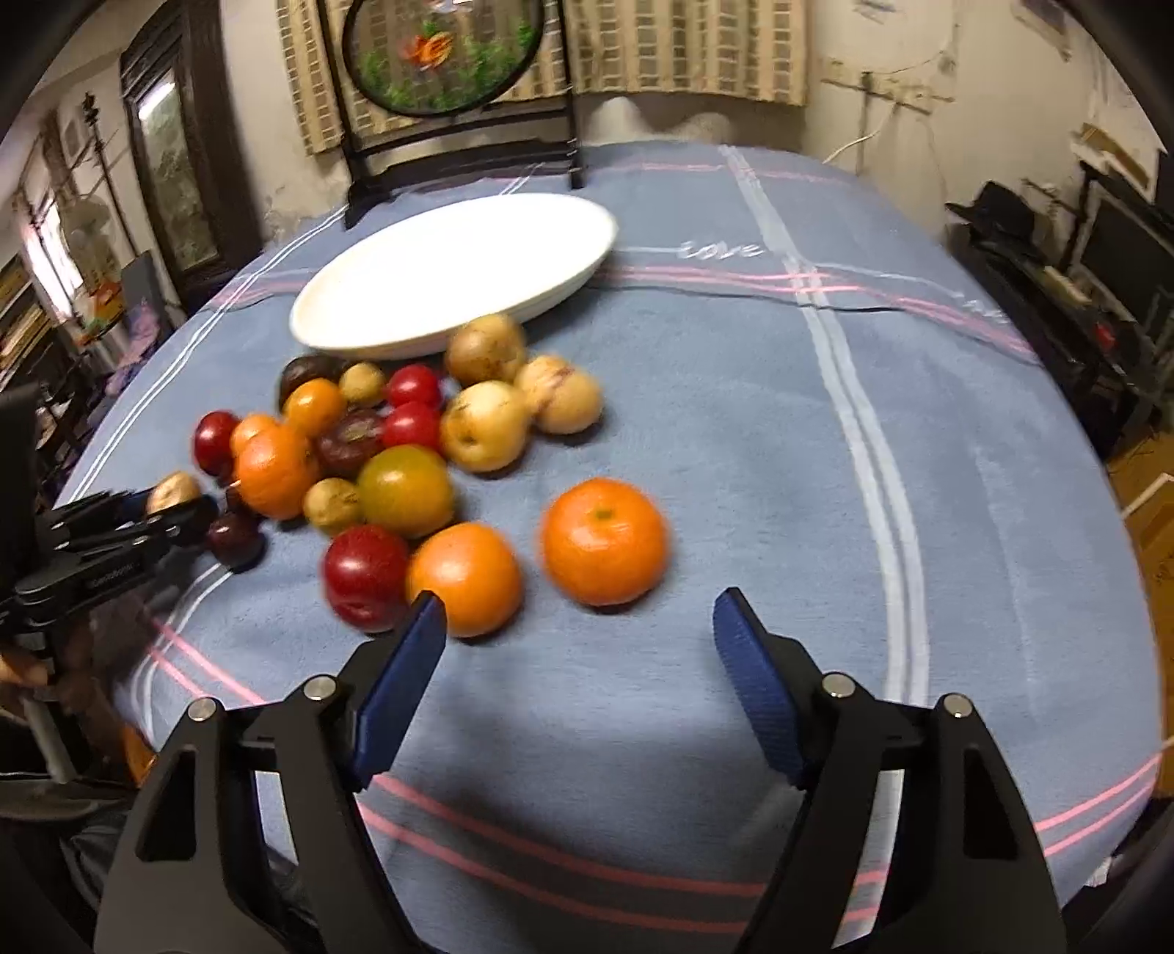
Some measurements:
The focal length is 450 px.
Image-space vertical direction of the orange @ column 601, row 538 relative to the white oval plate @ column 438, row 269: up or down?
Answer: down
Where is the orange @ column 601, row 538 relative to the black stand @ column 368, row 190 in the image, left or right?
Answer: right
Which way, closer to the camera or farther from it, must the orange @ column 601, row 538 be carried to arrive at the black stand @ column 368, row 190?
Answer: farther
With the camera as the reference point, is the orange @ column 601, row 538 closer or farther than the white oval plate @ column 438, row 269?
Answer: closer
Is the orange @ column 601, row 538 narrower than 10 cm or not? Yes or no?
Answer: yes
